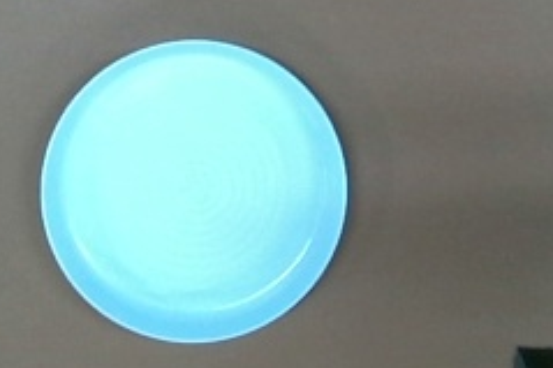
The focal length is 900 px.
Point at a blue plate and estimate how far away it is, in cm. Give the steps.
Pixel: (195, 174)
Edges: (42, 190), (345, 190)
Size in the image = 345 - 42 = 303 px
Actual size ≈ 18.5 cm
Depth = focal length · actual size / size in the image = 900 · 18.5 / 303 = 55.0 cm
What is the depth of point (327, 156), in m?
0.557
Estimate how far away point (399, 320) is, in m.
0.575
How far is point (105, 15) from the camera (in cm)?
55.7
